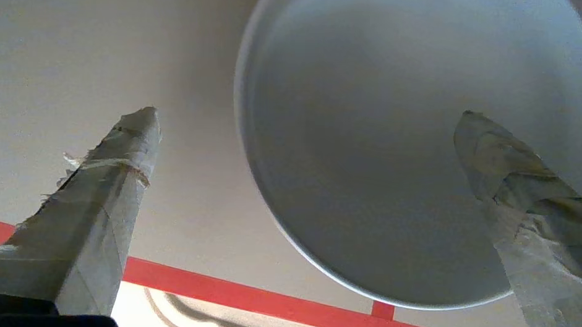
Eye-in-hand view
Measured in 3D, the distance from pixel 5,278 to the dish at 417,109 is 6 in.
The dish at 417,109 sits 6 in from the camera.
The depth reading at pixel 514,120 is 6 in.
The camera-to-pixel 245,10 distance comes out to 6 in.
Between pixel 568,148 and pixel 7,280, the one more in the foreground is pixel 7,280.
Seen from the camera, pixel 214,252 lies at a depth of 6 in.
